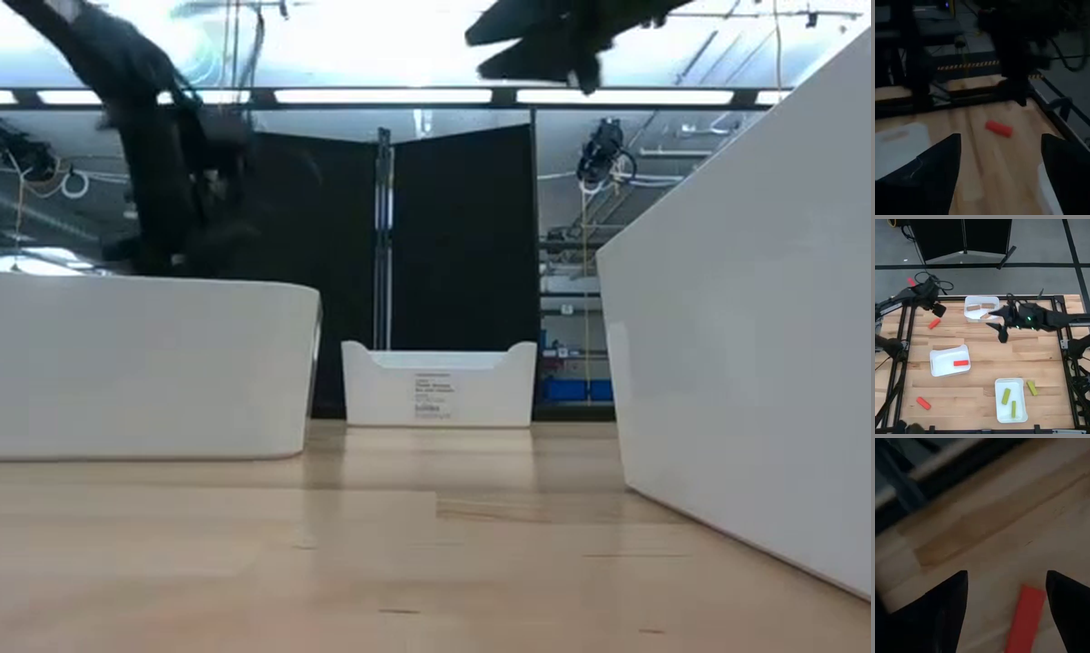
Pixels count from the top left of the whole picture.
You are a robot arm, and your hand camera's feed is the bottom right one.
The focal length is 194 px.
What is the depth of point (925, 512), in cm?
22.5
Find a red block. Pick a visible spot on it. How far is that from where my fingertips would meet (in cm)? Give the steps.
Where the fingertips would meet: at (1009, 581), depth ≈ 11.0 cm
Red block: at (1026, 616), depth ≈ 19.8 cm
Forward = object depth − fingertip depth = 19.8 − 11.0 = 8.8 cm
Right of the fingertips ≈ 2.6 cm
Down from the fingertips ≈ 5.2 cm
Straight-line distance = √(forward² + right² + down²) = √(8.8² + 2.6² + 5.2²) = 10.5 cm
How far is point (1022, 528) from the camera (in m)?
0.211
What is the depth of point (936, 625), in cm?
6.2
